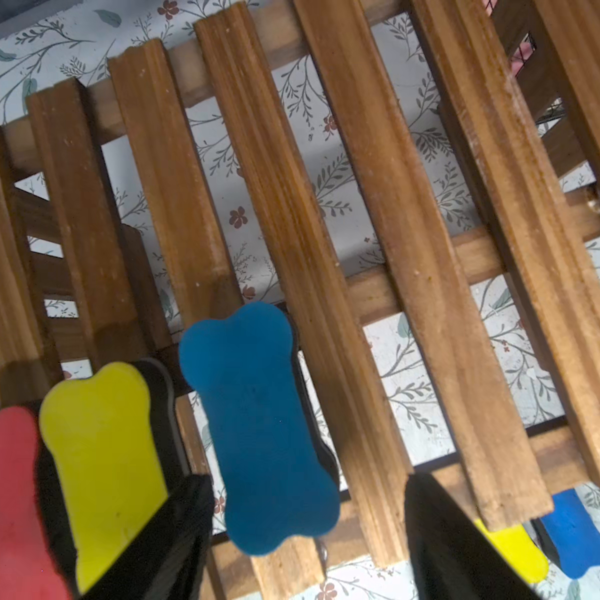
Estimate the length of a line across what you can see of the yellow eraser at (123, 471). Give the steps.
True size ≈ 3.4 cm
Endpoints: (61, 487), (159, 463)
Size in the image = √((159 - 61)² + (487 - 463)²) = 101 px
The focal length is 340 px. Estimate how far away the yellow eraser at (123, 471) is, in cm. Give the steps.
Distance from the camera = focal length × true size / size in the image = 340 × 3.4 / 101 = 11.4 cm
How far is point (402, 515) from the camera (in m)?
0.114
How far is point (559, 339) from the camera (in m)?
0.110
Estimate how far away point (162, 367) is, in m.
0.123
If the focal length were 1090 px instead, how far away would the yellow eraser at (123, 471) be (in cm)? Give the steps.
Distance from the camera = focal length × true size / size in the image = 1090 × 3.4 / 101 = 36.7 cm
